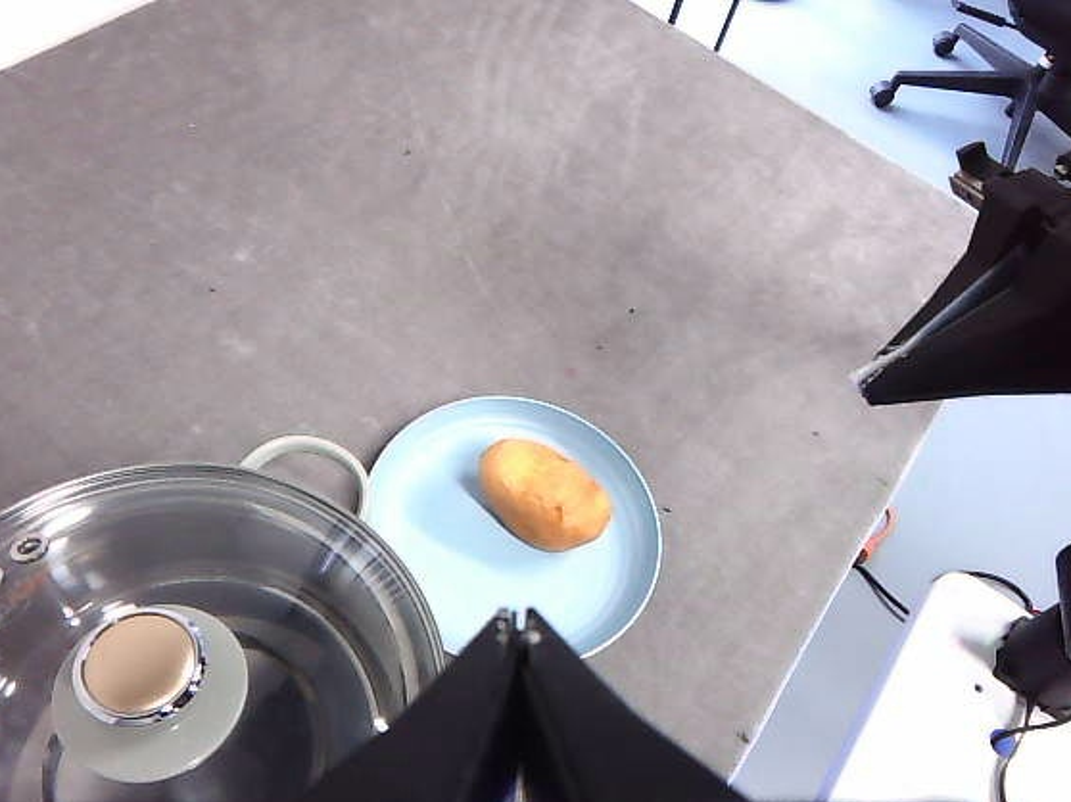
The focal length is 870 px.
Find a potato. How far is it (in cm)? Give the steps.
Pixel: (547, 499)
Edges: (493, 445), (588, 540)
Apparent span = √((588 - 493)² + (540 - 445)²) = 134 px
Physical span ≈ 8.8 cm
Distance from the camera = focal length · physical span / apparent span = 870 · 8.8 / 134 = 57.1 cm
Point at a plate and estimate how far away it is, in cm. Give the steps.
Pixel: (475, 570)
Edges: (447, 405), (597, 650)
Apparent span = √((597 - 447)² + (650 - 405)²) = 287 px
Physical span ≈ 20.1 cm
Distance from the camera = focal length · physical span / apparent span = 870 · 20.1 / 287 = 60.9 cm
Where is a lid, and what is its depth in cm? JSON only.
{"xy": [185, 637], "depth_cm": 33.3}
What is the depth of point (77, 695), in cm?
31.9
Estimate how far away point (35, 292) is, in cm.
63.7
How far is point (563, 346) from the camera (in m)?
0.699
